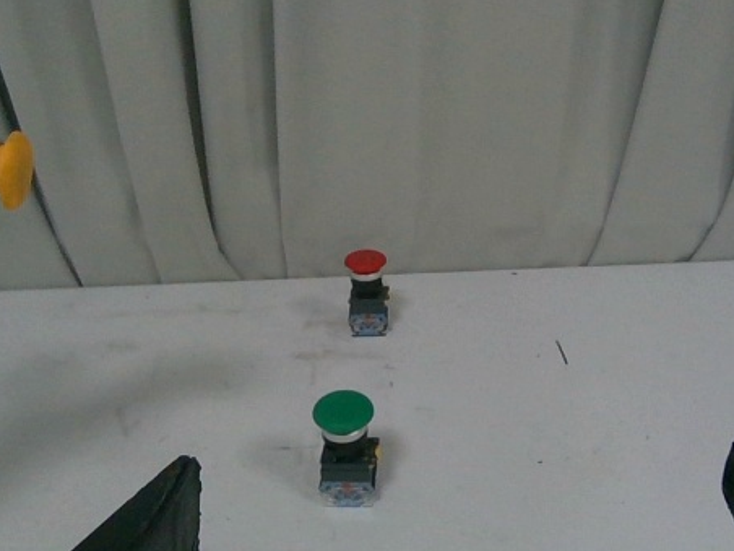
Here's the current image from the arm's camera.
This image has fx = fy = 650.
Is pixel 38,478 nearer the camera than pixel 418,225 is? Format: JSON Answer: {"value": true}
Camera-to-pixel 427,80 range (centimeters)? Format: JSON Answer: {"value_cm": 58.9}
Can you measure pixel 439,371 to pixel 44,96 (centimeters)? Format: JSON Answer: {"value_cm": 43.1}
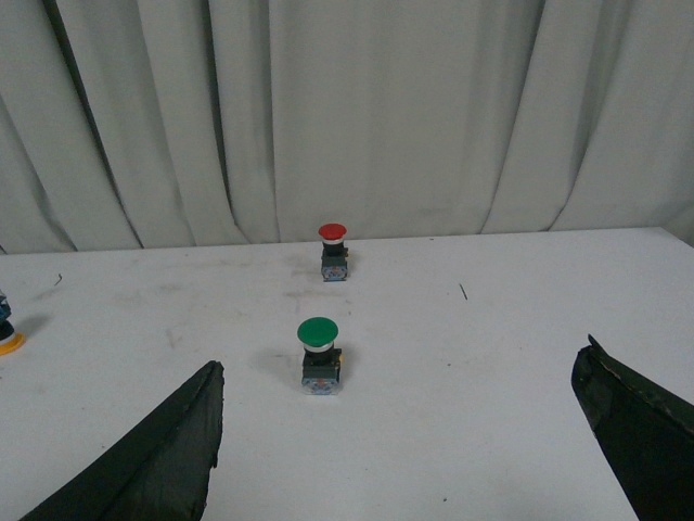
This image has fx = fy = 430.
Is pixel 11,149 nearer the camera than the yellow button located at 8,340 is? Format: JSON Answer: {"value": false}
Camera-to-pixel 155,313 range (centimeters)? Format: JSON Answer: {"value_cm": 55.9}
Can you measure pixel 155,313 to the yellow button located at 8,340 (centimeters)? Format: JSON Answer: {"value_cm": 16.3}
